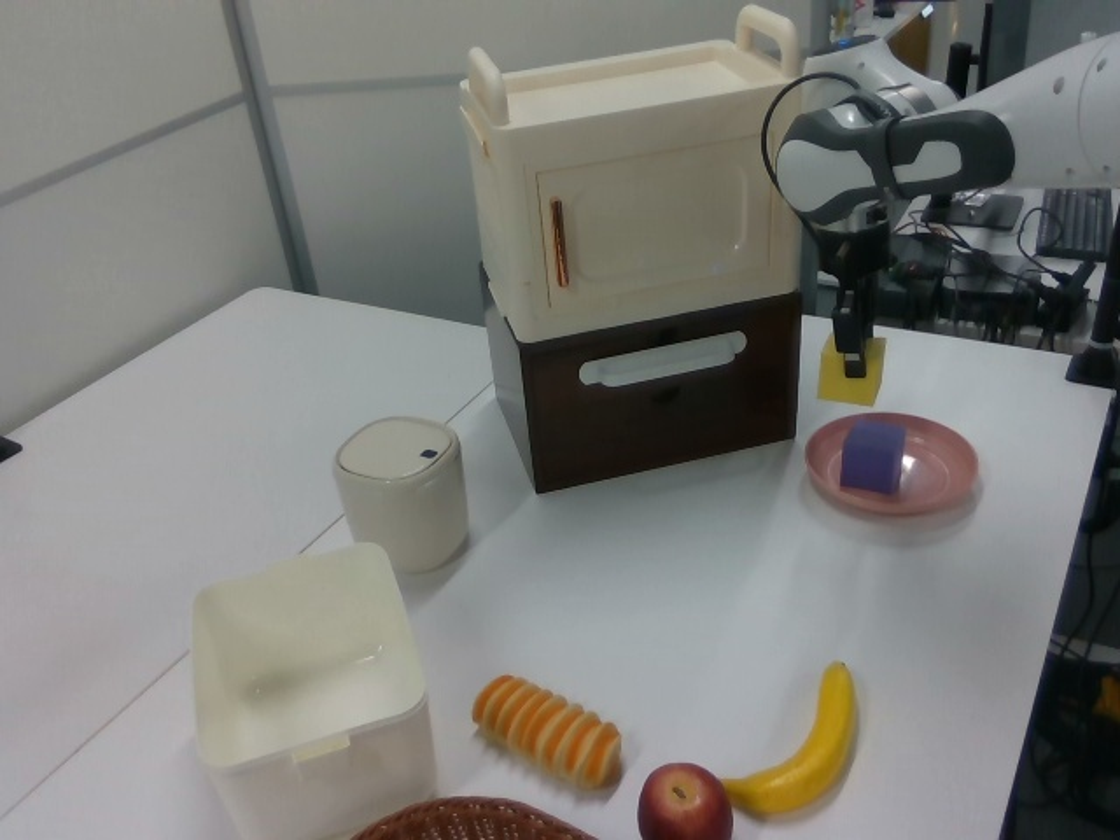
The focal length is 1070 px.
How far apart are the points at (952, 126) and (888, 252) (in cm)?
32.3
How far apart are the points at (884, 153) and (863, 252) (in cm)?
24.6
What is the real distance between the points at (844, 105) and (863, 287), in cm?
24.3
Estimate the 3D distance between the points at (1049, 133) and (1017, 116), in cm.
2.7
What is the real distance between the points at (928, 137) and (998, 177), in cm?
6.3
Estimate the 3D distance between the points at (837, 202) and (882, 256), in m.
0.199
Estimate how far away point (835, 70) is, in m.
1.014
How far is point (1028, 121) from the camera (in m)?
0.777
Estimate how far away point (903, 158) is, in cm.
85.7
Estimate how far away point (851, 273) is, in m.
1.123
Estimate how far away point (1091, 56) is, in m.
0.746
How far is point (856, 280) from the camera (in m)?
1.126
